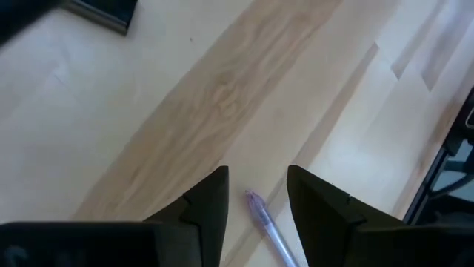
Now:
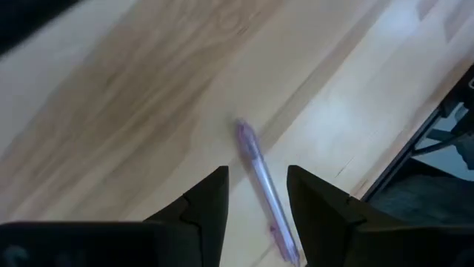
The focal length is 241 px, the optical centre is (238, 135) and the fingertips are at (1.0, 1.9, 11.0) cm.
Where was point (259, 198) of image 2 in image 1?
[275, 259]
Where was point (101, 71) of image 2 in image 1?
[129, 165]
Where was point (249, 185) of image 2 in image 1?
[265, 250]
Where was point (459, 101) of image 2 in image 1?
[463, 138]
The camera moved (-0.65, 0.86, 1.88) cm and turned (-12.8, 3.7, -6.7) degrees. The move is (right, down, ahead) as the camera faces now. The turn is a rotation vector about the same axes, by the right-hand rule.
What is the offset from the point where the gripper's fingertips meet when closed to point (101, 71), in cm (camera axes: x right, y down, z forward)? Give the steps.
Same point in image 1: (129, 165)
Lens distortion: small
With the camera's turn undone = (129, 165) rotated by (12.8, -3.7, 6.7) degrees = (110, 97)
Disparity in y = 97 - 71 = 26 px
Pixels from centre = 97 - 135 = -38 px
Depth = (focal length × move down - pixels from centre × move ahead) / disparity = (241 × 0.86 - (-38) × 1.88) / 26 = (207.26 - (-71.44)) / 26 = 278.7 / 26 = 10.7 cm
Right of the camera = (x - centre x) × depth / focal length = (101 - 238) × 10.7 / 241 = -6.1 cm
Down from the camera = (y - centre y) × depth / focal length = (71 - 135) × 10.7 / 241 = -2.8 cm
From the fingertips = (right, down, depth) - fingertips = (-6.1, -2.8, 10.7) - (1.0, 1.9, 11.0) = (-7.1, -4.7, -0.3) cm
Between the fingers? no
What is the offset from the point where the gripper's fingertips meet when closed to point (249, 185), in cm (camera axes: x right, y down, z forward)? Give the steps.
Same point in image 1: (265, 250)
Lens distortion: small, but the shift is too small to rely on once the turn is undone
Depth ≈ 15.7 cm
Right of the camera = (x - centre x) × depth / focal length = (249 - 238) × 15.7 / 241 = 0.7 cm
Down from the camera = (y - centre y) × depth / focal length = (185 - 135) × 15.7 / 241 = 3.3 cm
From the fingertips = (right, down, depth) - fingertips = (0.7, 3.3, 15.7) - (1.0, 1.9, 11.0) = (-0.3, 1.4, 4.7) cm
Between the fingers? no
